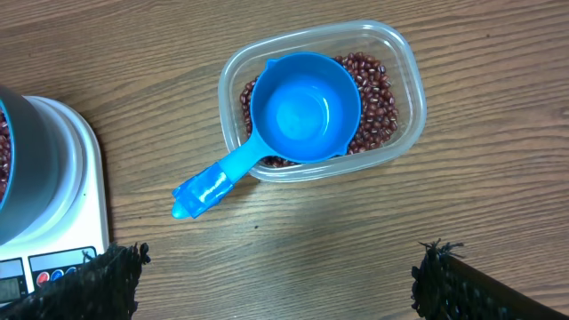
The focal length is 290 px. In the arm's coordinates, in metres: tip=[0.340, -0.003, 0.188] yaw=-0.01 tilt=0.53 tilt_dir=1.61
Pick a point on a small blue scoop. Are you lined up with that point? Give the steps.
Small blue scoop: pixel (305, 96)
Where the gripper would land: (288, 214)
Offset right in the picture ≈ 0.016 m
Offset up in the picture ≈ 0.109 m
Picture right, in the arm's axes = (cos(yaw), sin(yaw)) = (cos(-0.01), sin(-0.01)) = (1.000, -0.010)
Picture up, in the arm's axes = (-sin(yaw), cos(yaw)) = (0.010, 1.000)
Move = offset right * picture right + offset up * picture up = 0.016 * (1.000, -0.010) + 0.109 * (0.010, 1.000) = (0.017, 0.109) m
Goal = tip + move = (0.340, -0.003) + (0.017, 0.109) = (0.357, 0.106) m
Distance to move = sqrt(0.017^2 + 0.109^2) = 0.110 m
Lined up (within 0.02 m)? 0.110 >= 0.02, so no
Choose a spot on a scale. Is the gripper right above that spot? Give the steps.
Scale: pixel (66, 235)
Where the gripper would land: (288, 214)
Offset right in the picture ≈ -0.216 m
Offset up in the picture ≈ -0.022 m
Picture right, in the arm's axes = (cos(yaw), sin(yaw)) = (cos(-0.01), sin(-0.01)) = (1.000, -0.010)
Picture up, in the arm's axes = (-sin(yaw), cos(yaw)) = (0.010, 1.000)
Move = offset right * picture right + offset up * picture up = -0.216 * (1.000, -0.010) + (-0.022) * (0.010, 1.000) = (-0.216, -0.020) m
Goal = tip + move = (0.340, -0.003) + (-0.216, -0.020) = (0.124, -0.023) m
Distance to move = sqrt((-0.216)^2 + (-0.020)^2) = 0.217 m
Lined up (within 0.02 m)? 0.217 >= 0.02, so no
